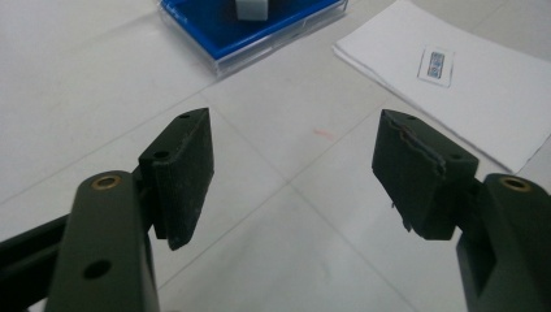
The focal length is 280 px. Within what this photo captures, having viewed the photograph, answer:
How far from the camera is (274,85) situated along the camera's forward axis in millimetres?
203

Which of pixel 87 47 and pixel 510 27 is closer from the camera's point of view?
pixel 87 47

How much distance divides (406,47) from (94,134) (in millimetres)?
238

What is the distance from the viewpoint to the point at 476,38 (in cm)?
23.7

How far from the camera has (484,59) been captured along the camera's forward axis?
0.223 meters

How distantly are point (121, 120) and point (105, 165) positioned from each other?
0.034 m

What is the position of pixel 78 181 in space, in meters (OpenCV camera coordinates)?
(-0.112, 0.014, 0.159)

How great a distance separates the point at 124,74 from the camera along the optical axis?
203 mm

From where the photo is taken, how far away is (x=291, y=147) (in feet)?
0.578

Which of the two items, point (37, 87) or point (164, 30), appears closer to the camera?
point (37, 87)

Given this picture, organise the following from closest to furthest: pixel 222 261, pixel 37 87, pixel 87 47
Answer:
pixel 222 261 → pixel 37 87 → pixel 87 47

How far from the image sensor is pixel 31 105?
7.30 inches

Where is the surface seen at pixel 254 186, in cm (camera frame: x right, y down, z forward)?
(-1.2, 1.7, 16.2)

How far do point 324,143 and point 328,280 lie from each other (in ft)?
0.263

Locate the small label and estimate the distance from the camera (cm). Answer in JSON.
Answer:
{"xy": [437, 66], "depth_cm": 21.6}

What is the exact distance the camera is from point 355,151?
0.579ft

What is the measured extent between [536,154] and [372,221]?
12.4cm

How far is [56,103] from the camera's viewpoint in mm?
187
